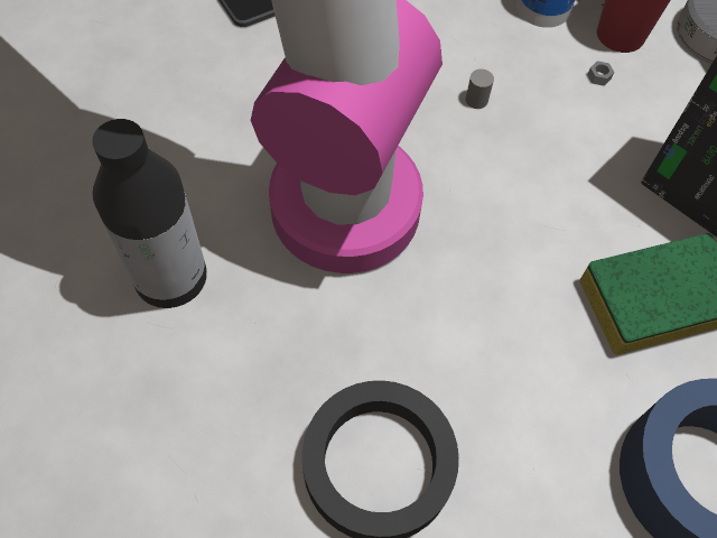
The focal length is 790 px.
the nut at <603, 70> distance from lens (centimeters) = 73
the bottle at <147, 216> vs the cap at <480, 89> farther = cap
viewer distance to the surface at <156, 278> (centimeters) = 56
lens-to-surface at <359, 1> distance (centimeters) = 42
distance from camera to the surface at <262, 38> (centimeters) = 74
Distance (the nut at <603, 70>, the bottle at <147, 216>) (centimeters) = 46
distance the surface at <156, 278> to the cap at <480, 89> (centimeters) = 32
